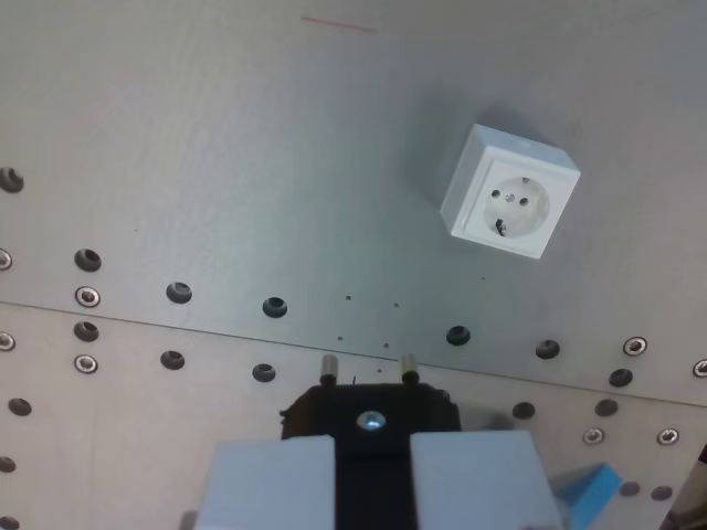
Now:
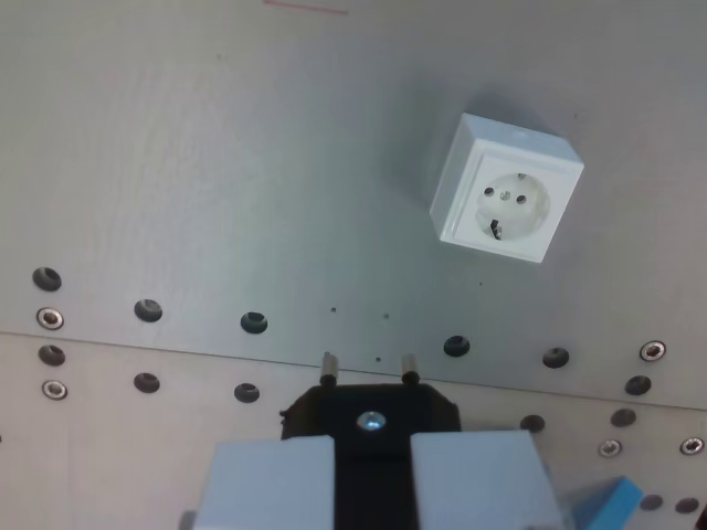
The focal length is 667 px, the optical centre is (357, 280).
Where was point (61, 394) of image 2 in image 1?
[91, 368]
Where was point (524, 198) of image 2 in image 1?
[526, 200]
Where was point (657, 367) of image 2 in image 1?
[639, 361]
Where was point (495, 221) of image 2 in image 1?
[500, 220]
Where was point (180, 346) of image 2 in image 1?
[206, 326]
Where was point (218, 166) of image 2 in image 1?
[252, 162]
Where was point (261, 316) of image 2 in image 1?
[281, 301]
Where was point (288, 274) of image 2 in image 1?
[309, 263]
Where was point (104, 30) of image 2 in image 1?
[159, 36]
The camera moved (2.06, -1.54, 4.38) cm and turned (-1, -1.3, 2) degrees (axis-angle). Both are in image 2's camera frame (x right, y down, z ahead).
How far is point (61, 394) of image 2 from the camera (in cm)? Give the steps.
Same point in image 1: (91, 368)
Lens distortion: small
With the camera's turn undone = (91, 368) rotated by (1, 1.3, -2) degrees = (112, 364)
Shift in x = 112 − 61 = 51 px
Pixels from centre = 112 − 357 = -245 px
Depth = (focal length × move right − pixels from centre × move ahead) ÷ shift = (667 × 2.06 − (-245) × 4.38) ÷ 51 = (1374.02 − (-1073.1)) ÷ 51 = 2447.12 ÷ 51 = 48.0 cm
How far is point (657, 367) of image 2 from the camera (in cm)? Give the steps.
Same point in image 1: (639, 361)
Lens distortion: small
With the camera's turn undone = (639, 361) rotated by (1, 1.3, -2) degrees = (659, 340)
Shift in y = 340 − 367 = -27 px
Pixels from centre = 340 − 280 = 60 px
Depth = (focal length × move down − pixels from centre × move ahead) ÷ shift = (667 × (-1.54) − 60 × 4.38) ÷ (-27) = (-1027.18 − 262.8) ÷ (-27) = -1289.98 ÷ (-27) = 47.8 cm
